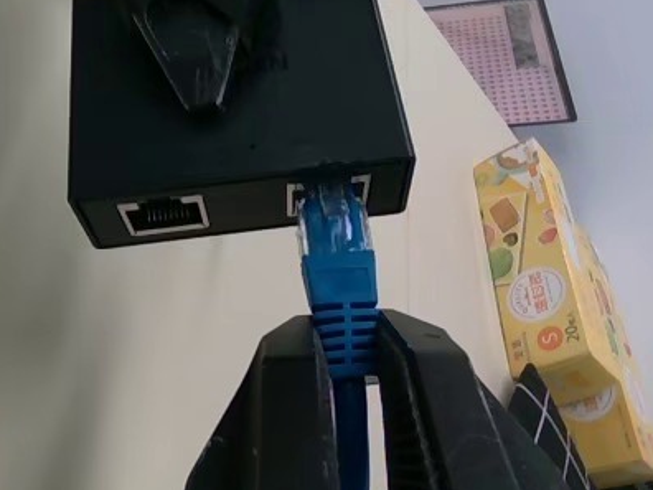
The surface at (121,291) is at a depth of 21 cm.
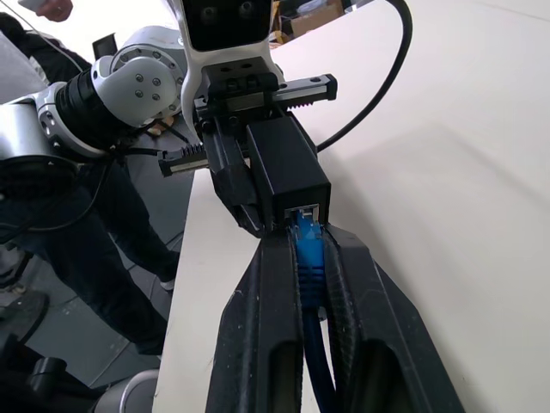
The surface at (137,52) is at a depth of 23 cm.
